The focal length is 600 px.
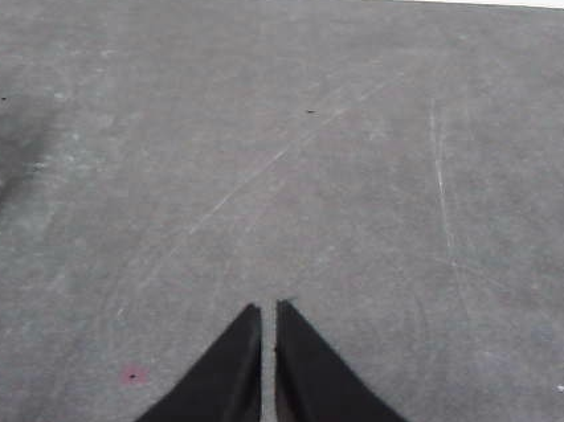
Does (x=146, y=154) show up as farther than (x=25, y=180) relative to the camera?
Yes

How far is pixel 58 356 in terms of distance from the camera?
256mm

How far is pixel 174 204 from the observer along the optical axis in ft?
1.139

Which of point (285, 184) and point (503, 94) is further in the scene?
point (503, 94)

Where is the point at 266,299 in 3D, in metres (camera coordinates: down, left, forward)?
(0.043, 0.007, 0.293)

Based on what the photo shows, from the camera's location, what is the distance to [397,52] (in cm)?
57.2

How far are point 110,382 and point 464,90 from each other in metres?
0.389

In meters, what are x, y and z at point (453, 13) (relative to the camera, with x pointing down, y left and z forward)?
(-0.226, -0.196, 0.681)

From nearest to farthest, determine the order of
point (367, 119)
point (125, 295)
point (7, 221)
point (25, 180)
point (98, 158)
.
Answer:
1. point (125, 295)
2. point (7, 221)
3. point (25, 180)
4. point (98, 158)
5. point (367, 119)

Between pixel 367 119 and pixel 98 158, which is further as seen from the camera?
pixel 367 119

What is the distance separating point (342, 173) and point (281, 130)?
0.214ft

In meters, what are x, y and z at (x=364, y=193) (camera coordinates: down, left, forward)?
(-0.011, -0.052, 0.374)

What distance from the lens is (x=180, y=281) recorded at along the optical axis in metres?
0.298

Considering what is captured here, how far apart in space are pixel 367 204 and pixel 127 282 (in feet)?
0.496

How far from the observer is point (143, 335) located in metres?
0.269

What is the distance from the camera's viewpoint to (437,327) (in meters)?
0.290

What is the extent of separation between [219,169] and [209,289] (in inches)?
4.24

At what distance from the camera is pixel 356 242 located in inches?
13.17

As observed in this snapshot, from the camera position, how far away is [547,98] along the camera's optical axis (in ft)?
1.685

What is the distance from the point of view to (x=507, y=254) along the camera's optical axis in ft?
1.112

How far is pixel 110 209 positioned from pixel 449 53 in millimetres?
387

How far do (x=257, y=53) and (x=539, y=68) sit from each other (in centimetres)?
26.7

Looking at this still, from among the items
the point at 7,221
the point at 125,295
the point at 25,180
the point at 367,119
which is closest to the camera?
the point at 125,295
